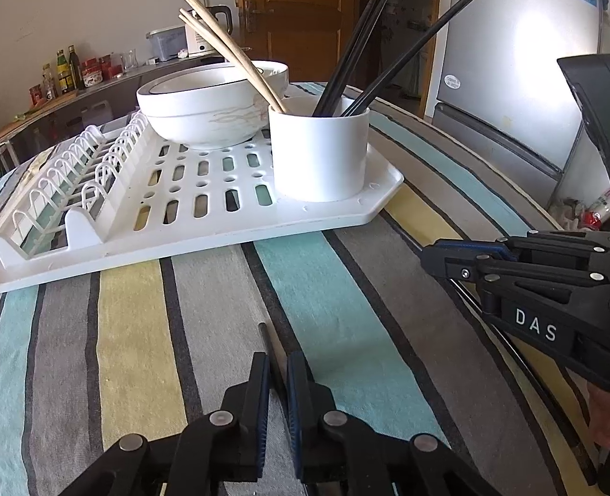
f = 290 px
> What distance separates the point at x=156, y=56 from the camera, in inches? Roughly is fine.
Around 44 in.
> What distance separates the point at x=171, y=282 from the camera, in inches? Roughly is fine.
Around 6 in.
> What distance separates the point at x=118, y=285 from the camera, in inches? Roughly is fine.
Around 6 in.
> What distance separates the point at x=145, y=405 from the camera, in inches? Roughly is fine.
Around 4 in.
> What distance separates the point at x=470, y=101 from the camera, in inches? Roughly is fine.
Around 29 in.
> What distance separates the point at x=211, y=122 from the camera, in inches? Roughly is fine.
Around 9 in.
